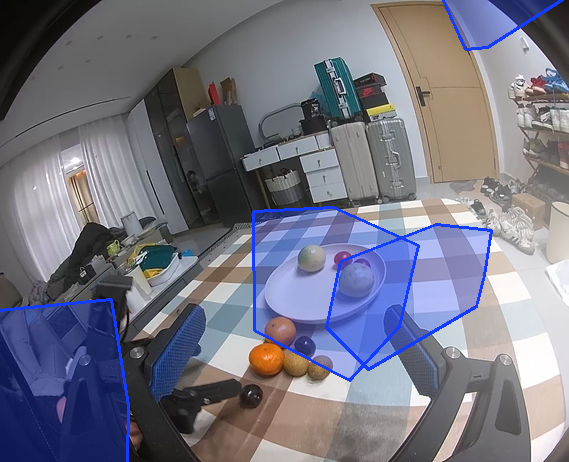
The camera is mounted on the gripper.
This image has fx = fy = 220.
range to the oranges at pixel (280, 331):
0.254 m
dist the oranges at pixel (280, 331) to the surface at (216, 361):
0.110 m
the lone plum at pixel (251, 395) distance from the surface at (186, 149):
3.010 m
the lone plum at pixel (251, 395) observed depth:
0.188 m
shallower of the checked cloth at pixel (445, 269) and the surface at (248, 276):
The checked cloth at pixel (445, 269)
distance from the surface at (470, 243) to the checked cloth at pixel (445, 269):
0.106 m
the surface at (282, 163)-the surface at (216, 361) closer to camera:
The surface at (216, 361)
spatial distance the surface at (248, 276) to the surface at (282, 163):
2.144 m
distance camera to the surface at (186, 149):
2.432 m
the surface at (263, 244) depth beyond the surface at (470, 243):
0.281 m
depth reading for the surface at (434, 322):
0.219 m
